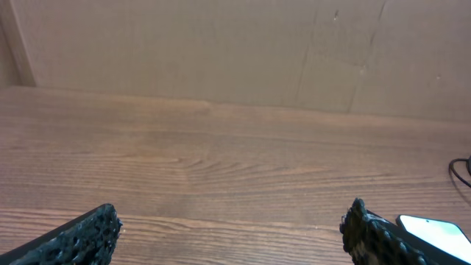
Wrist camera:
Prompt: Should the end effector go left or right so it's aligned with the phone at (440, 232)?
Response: right

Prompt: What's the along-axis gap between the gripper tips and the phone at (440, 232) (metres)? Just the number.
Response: 0.144

